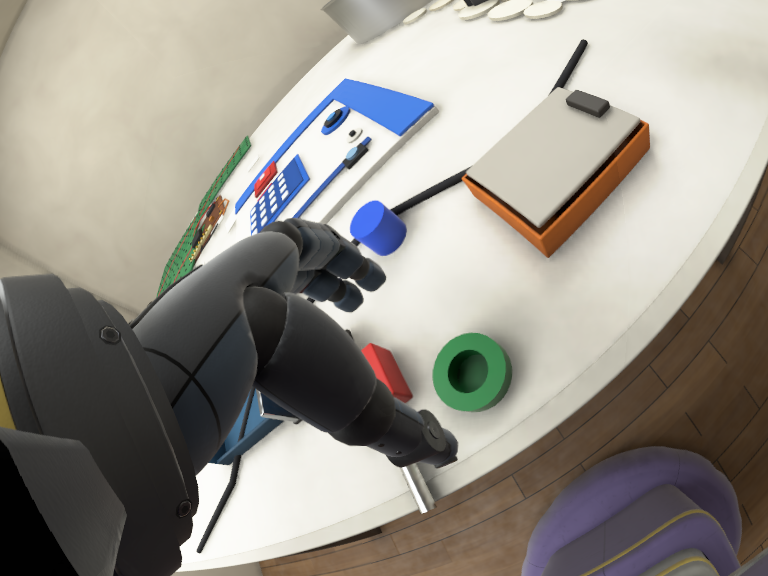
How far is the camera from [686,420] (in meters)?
0.482

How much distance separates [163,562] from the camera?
0.082ft

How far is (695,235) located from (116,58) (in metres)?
1.928

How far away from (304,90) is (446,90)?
82.8 centimetres

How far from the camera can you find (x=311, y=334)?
72 millimetres

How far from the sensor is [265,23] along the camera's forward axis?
3.337 feet

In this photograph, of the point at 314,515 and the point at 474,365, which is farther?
the point at 314,515

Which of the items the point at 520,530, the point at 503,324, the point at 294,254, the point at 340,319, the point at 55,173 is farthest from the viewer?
the point at 55,173

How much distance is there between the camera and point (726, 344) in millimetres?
462

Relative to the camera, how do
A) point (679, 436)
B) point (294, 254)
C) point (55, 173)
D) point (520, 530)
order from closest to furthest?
point (294, 254)
point (679, 436)
point (520, 530)
point (55, 173)

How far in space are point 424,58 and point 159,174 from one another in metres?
1.517

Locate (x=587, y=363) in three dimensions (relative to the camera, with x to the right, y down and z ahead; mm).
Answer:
(127, 47, 162)

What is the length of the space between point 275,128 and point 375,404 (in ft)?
3.642

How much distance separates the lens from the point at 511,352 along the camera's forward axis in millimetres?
199

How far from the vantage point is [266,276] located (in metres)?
0.080

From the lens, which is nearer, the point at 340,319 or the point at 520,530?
the point at 340,319

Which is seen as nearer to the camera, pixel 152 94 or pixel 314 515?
pixel 314 515

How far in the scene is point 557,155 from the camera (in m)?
0.191

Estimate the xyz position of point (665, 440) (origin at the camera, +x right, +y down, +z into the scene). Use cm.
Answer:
(73.2, 39.7, 50.2)

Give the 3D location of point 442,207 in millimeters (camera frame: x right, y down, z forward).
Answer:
(57, -79, 294)

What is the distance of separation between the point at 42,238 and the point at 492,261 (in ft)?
7.778

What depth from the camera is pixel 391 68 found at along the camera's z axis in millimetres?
541

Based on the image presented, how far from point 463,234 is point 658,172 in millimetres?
180
